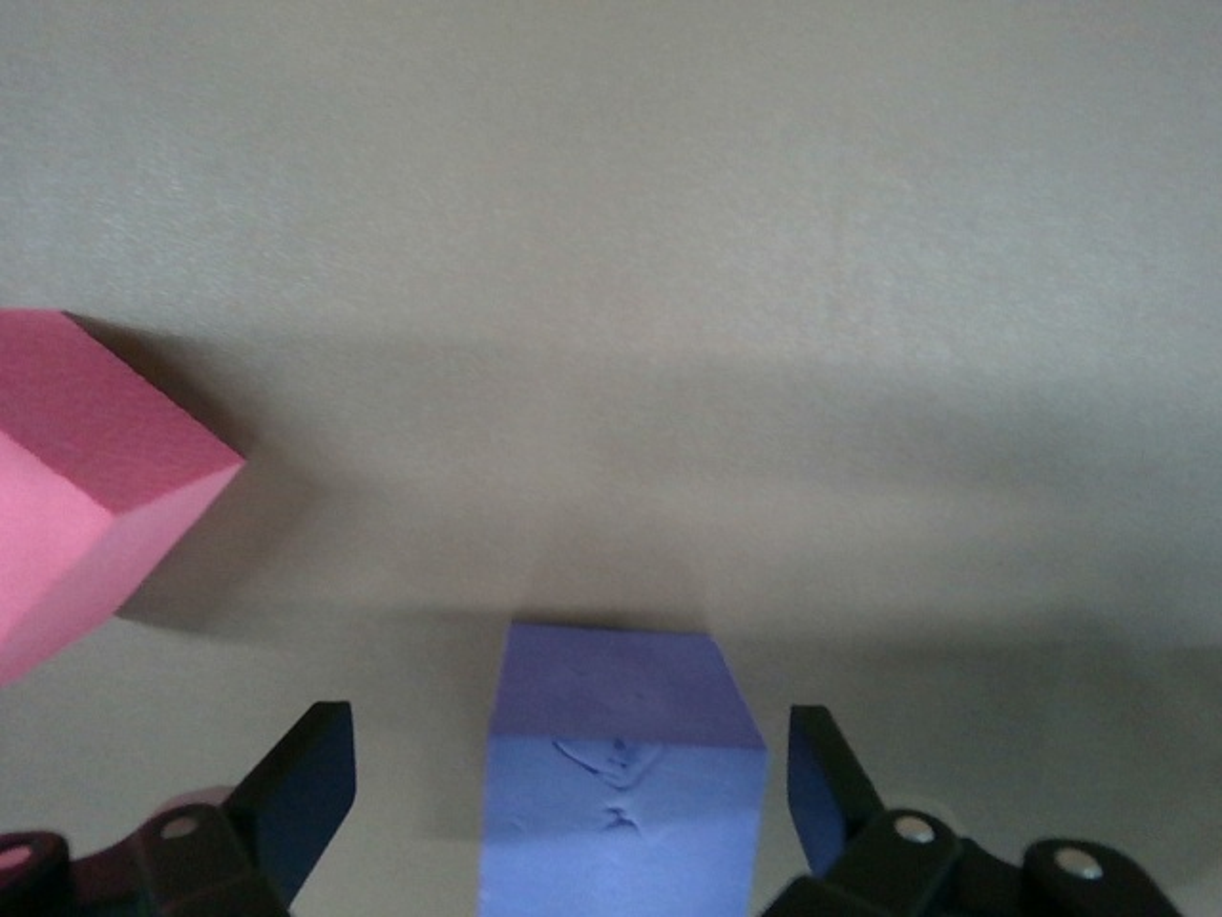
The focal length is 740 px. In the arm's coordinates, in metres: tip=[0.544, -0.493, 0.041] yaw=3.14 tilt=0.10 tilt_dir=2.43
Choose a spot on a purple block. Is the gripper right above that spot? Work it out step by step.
Purple block: at (615, 765)
Spot straight below the gripper: (570, 746)
Error right in the picture ≈ 0.010 m
Error up in the picture ≈ 0.002 m
Picture right, in the arm's axes = (cos(yaw), sin(yaw)) = (cos(3.14), sin(3.14)) = (-1.000, 0.002)
Picture up, in the arm's axes = (-sin(yaw), cos(yaw)) = (-0.002, -1.000)
Move = error right × picture right + error up × picture up = 0.010 × (-1.000, 0.002) + 0.002 × (-0.002, -1.000) = (-0.010, -0.002) m
Target = tip + move = (0.544, -0.493) + (-0.010, -0.002) = (0.534, -0.495) m
Length of the move = √((-0.010)² + (-0.002)²) = 0.010 m
Lined up (within 0.02 m)? 0.010 < 0.02, so yes
